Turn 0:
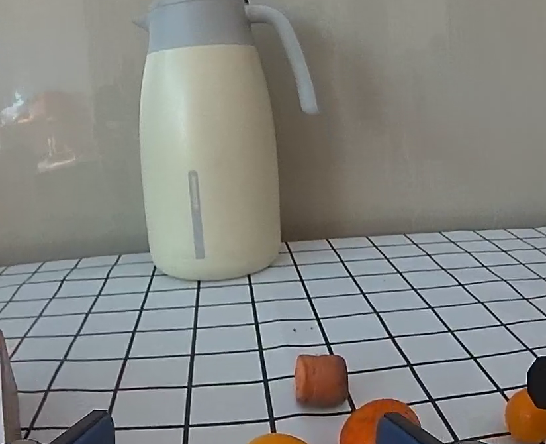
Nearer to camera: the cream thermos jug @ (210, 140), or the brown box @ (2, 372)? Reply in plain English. Between the cream thermos jug @ (210, 140) and the brown box @ (2, 372), the one that comes first in depth is the brown box.
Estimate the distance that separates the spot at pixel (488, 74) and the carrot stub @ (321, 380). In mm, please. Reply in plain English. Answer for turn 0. The spot at pixel (488, 74) and the carrot stub @ (321, 380) sit about 486 millimeters from each other.
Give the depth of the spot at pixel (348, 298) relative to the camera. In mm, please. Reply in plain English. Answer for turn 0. The photo places the spot at pixel (348, 298) at a depth of 406 millimeters.
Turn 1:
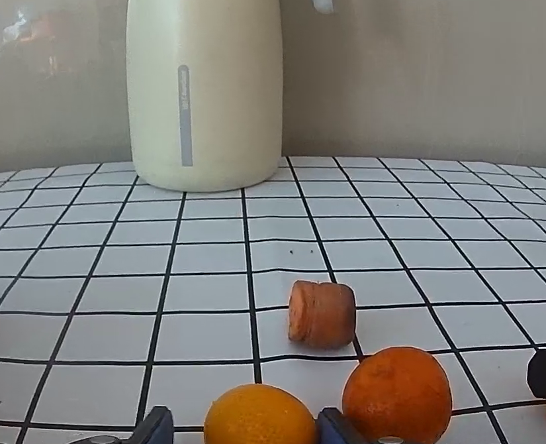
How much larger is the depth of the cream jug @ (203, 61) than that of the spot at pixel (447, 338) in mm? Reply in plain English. With the spot at pixel (447, 338) set to zero depth, the cream jug @ (203, 61) sits at 131 millimeters.
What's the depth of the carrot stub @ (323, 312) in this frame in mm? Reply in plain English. The carrot stub @ (323, 312) lies at roughly 204 millimeters from the camera.
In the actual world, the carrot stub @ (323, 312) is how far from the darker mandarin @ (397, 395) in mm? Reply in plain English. Going straight from the carrot stub @ (323, 312) to the darker mandarin @ (397, 395) covers 62 millimeters.
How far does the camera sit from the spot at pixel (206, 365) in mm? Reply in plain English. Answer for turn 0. The photo places the spot at pixel (206, 365) at a depth of 311 millimeters.
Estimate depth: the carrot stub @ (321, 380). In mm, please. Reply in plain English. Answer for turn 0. The carrot stub @ (321, 380) has a depth from the camera of 252 millimeters.
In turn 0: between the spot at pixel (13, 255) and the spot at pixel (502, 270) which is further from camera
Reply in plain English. Of the pair the spot at pixel (13, 255) and the spot at pixel (502, 270), the one farther out is the spot at pixel (13, 255).
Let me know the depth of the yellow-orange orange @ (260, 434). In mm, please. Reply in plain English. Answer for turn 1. The yellow-orange orange @ (260, 434) lies at roughly 128 millimeters from the camera.
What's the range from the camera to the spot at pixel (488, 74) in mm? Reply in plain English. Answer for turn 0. The photo places the spot at pixel (488, 74) at a depth of 568 millimeters.
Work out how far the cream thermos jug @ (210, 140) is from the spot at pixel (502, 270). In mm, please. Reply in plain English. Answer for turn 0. The distance of the cream thermos jug @ (210, 140) from the spot at pixel (502, 270) is about 305 millimeters.
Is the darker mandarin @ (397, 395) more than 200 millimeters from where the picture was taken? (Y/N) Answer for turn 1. N
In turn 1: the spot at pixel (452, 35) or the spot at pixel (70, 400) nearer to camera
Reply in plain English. Comparing the spot at pixel (452, 35) with the spot at pixel (70, 400), the nearer to the camera is the spot at pixel (70, 400).
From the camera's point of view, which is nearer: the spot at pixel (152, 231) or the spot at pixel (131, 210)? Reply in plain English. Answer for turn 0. Measured from the camera, the closer of the spot at pixel (152, 231) and the spot at pixel (131, 210) is the spot at pixel (152, 231).
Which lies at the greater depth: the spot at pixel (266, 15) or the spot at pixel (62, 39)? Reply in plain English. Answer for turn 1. Given the spot at pixel (266, 15) and the spot at pixel (62, 39), the farther one from the lens is the spot at pixel (62, 39).
